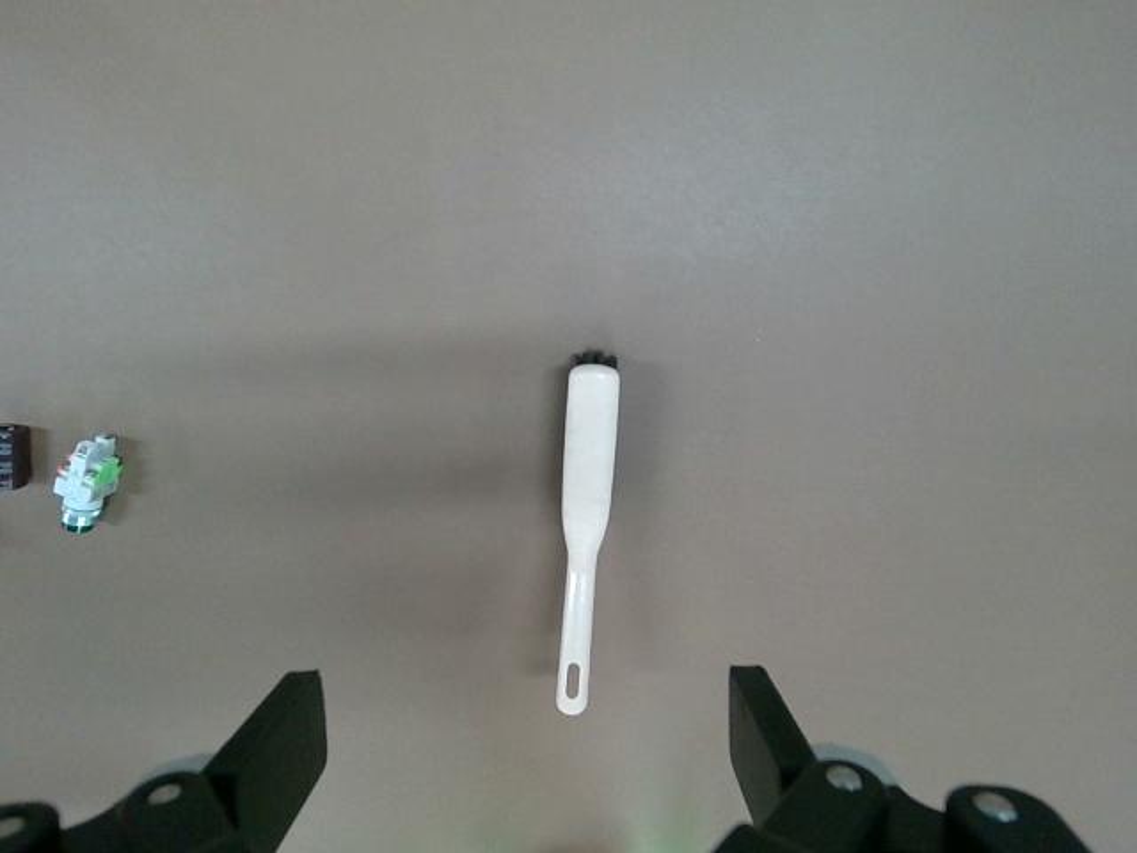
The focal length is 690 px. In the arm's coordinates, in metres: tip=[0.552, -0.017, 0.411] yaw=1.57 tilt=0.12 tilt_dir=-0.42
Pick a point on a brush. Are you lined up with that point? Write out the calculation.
Brush: pixel (594, 381)
Where the gripper would land: (576, 400)
Offset right in the picture ≈ 0.013 m
Offset up in the picture ≈ 0.015 m
Picture right, in the arm's axes = (cos(yaw), sin(yaw)) = (cos(1.57), sin(1.57)) = (0.001, 1.000)
Picture up, in the arm's axes = (-sin(yaw), cos(yaw)) = (-1.000, 0.001)
Move = offset right * picture right + offset up * picture up = 0.013 * (0.001, 1.000) + 0.015 * (-1.000, 0.001) = (-0.015, 0.013) m
New position = tip + move = (0.552, -0.017) + (-0.015, 0.013) = (0.537, -0.004) m
Length of the move = sqrt((-0.015)^2 + 0.013^2) = 0.01985 m
Lined up (within 0.02 m)? 0.01985 < 0.02, so yes
